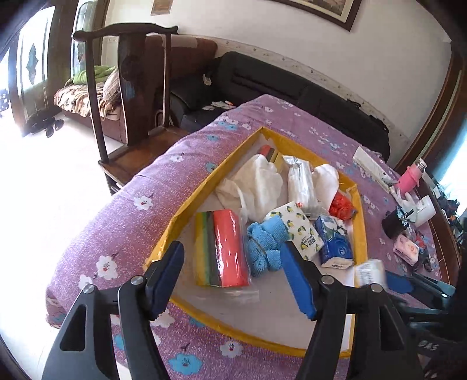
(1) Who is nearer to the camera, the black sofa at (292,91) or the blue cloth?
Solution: The blue cloth.
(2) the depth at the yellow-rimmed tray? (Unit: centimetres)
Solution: 16.7 cm.
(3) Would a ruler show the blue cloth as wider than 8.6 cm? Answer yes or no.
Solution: No.
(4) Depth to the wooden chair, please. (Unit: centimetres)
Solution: 50.7 cm.
